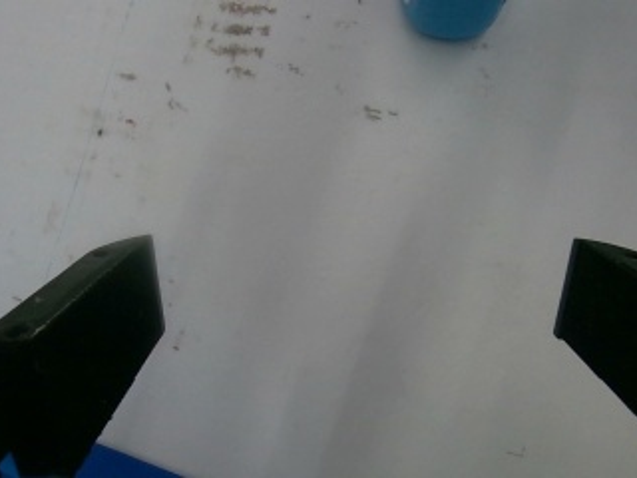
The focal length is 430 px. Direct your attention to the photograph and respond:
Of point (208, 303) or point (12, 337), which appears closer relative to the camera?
point (12, 337)

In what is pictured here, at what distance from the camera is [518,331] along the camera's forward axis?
192mm

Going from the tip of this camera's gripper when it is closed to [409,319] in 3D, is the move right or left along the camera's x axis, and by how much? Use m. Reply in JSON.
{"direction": "right", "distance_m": 0.032}

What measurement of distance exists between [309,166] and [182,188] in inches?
2.50

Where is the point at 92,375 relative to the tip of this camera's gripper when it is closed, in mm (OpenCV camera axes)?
(-48, 16, -40)

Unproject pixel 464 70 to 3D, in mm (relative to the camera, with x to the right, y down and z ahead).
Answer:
(69, -79, 203)

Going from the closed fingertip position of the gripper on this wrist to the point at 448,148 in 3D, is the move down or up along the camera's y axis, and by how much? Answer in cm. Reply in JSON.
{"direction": "up", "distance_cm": 5.0}

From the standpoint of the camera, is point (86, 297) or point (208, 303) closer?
point (86, 297)

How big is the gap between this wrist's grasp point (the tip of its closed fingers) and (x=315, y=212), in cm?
9.3

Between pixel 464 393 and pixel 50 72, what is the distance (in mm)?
260

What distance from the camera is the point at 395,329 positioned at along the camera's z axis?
0.645 feet

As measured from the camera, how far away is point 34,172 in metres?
0.220

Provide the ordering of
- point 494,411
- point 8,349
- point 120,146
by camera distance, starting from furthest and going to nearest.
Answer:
point 120,146 > point 494,411 > point 8,349

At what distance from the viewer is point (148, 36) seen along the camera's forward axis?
0.220 meters

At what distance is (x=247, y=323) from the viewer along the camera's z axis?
20.3cm

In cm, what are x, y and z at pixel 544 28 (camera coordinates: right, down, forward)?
(10.6, -9.8, 20.1)

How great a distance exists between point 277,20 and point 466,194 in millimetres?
125

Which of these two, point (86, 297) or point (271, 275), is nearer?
point (86, 297)

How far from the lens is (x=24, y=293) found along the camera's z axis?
21.5cm

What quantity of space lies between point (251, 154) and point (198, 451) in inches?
5.60

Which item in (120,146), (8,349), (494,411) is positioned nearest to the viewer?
(8,349)

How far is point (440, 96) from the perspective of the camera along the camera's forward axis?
203mm

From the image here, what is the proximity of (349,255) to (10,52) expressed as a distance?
0.210 meters

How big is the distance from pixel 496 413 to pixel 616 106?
14.8 centimetres

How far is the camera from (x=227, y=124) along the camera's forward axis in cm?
21.2

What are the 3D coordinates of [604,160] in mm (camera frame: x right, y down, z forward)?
(129, -35, 194)

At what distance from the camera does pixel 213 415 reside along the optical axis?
0.201 m
